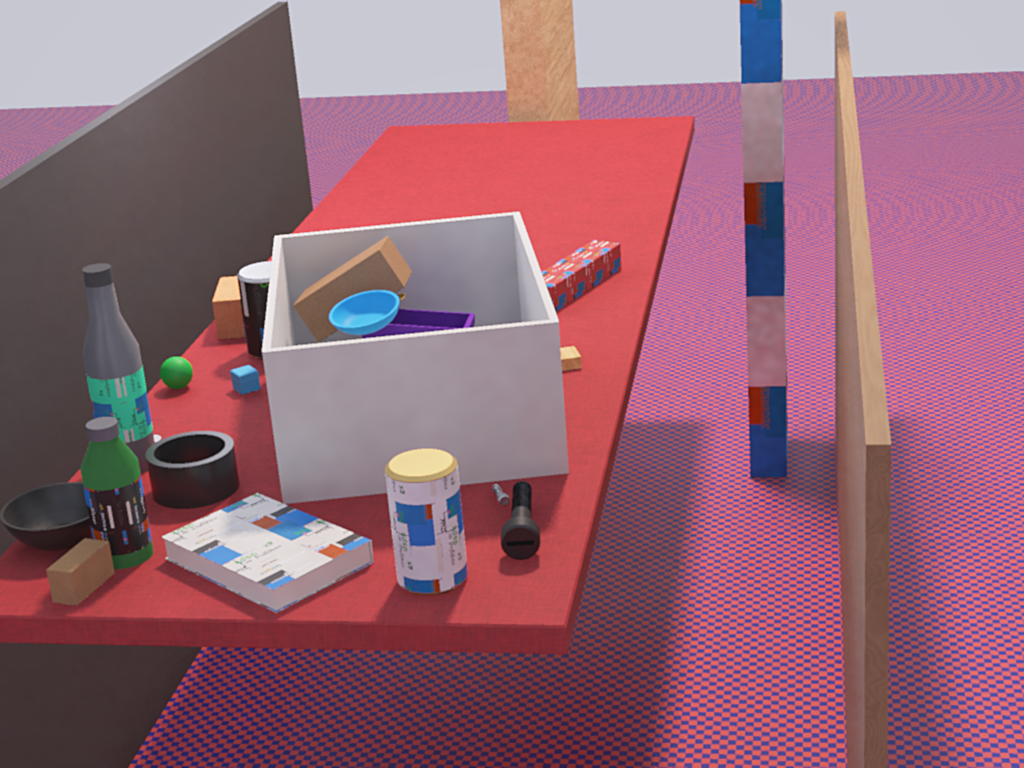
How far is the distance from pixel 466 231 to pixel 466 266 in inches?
1.77

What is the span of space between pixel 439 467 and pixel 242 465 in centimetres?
40.5

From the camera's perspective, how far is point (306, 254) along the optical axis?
2087mm

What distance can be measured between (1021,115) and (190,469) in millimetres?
4339

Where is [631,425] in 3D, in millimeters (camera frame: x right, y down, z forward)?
(242, 84, 3462)

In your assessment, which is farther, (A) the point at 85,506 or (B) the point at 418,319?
(B) the point at 418,319

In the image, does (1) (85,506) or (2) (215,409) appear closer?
(1) (85,506)

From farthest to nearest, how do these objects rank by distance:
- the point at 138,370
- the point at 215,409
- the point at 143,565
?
the point at 215,409
the point at 138,370
the point at 143,565

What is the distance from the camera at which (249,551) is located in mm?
1630

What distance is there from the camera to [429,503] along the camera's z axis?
1535 millimetres

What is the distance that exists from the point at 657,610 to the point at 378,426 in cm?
113.0

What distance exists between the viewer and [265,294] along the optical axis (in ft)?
6.990

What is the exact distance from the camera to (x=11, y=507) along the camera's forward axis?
173.8 centimetres

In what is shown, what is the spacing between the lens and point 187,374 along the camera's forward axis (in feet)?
6.836

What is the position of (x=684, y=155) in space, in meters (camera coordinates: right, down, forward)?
(0.297, -0.394, 2.946)

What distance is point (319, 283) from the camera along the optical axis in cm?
202.8

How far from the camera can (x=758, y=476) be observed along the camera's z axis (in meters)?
3.191

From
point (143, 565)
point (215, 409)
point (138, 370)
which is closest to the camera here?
point (143, 565)

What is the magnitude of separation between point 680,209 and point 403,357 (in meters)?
3.185

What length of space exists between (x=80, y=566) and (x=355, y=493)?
0.304 m

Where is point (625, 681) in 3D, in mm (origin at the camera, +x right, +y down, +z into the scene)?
(172, 450, 2583)

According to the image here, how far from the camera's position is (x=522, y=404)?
1.762 m
